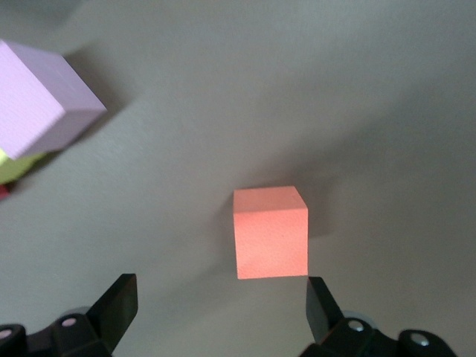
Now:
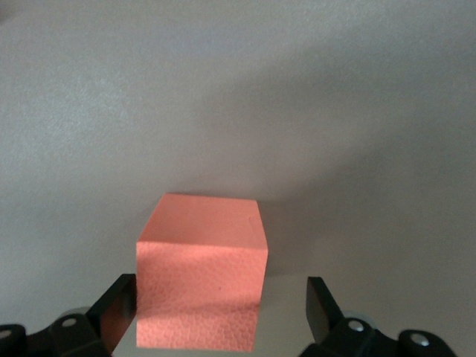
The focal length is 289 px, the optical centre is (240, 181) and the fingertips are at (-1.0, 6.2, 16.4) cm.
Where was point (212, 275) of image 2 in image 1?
[277, 228]
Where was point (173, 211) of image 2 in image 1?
[245, 197]
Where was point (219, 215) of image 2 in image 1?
[273, 196]
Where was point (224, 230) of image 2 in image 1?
[278, 202]
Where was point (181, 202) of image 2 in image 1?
[247, 192]
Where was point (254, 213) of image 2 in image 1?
[295, 192]
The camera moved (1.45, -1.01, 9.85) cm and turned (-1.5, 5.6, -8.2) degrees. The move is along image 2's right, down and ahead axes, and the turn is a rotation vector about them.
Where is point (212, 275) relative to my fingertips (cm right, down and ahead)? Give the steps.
Match in image 1: (277, 228)
Lens distortion: small
With the camera's turn undone = (277, 228) rotated by (1.5, -5.6, 8.2) degrees = (242, 223)
Shift in y = 223 − 275 = -52 px
Pixels from centre = 223 − 181 = 42 px
Depth = (focal length × move down − pixels from centre × move ahead) / shift = (289 × (-1.01) − 42 × 9.85) / (-52) = (-291.89 − 413.7) / (-52) = -705.59 / (-52) = 13.6 cm
Right of the camera = (x − centre x) × depth / focal length = (212 − 240) × 13.6 / 289 = -1.3 cm
Down from the camera = (y − centre y) × depth / focal length = (275 − 181) × 13.6 / 289 = 4.4 cm
From the fingertips = (right, down, depth) − fingertips = (-1.3, 4.4, 13.6) − (-1.0, 6.2, 16.4) = (-0.3, -1.8, -2.8) cm
Would closing now pinch that exact spot? no
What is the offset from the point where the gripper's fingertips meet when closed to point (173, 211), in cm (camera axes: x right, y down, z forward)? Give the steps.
Match in image 1: (245, 197)
Lens distortion: small
With the camera's turn undone = (245, 197) rotated by (1.5, -5.6, 8.2) degrees = (215, 188)
Shift in x = 215 − 173 = 42 px
Pixels from centre = 215 − 240 = -25 px
Depth = (focal length × move right − pixels from centre × move ahead) / shift = (289 × 1.45 − (-25) × 9.85) / 42 = (419.05 − (-246.25)) / 42 = 665.3 / 42 = 15.8 cm
Right of the camera = (x − centre x) × depth / focal length = (173 − 240) × 15.8 / 289 = -3.7 cm
Down from the camera = (y − centre y) × depth / focal length = (211 − 181) × 15.8 / 289 = 1.6 cm
From the fingertips = (right, down, depth) − fingertips = (-3.7, 1.6, 15.8) − (-1.0, 6.2, 16.4) = (-2.7, -4.6, -0.6) cm
Would closing now pinch that exact spot? no
